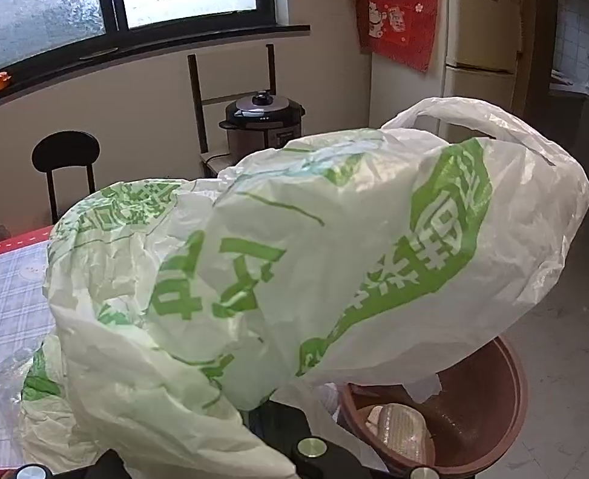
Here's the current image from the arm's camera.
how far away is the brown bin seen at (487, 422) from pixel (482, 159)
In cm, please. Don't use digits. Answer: Forty-eight centimetres
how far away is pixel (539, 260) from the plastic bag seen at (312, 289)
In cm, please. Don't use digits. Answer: Six centimetres
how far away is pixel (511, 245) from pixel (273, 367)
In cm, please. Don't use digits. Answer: Six centimetres
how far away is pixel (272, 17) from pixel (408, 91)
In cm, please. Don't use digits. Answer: Sixty-eight centimetres
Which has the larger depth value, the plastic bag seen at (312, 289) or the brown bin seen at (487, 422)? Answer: The brown bin
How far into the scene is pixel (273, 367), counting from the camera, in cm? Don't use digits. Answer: Seven centimetres
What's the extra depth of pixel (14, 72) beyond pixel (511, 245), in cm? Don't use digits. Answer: Ninety-three centimetres
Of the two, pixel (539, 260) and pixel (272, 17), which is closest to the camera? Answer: Pixel (539, 260)
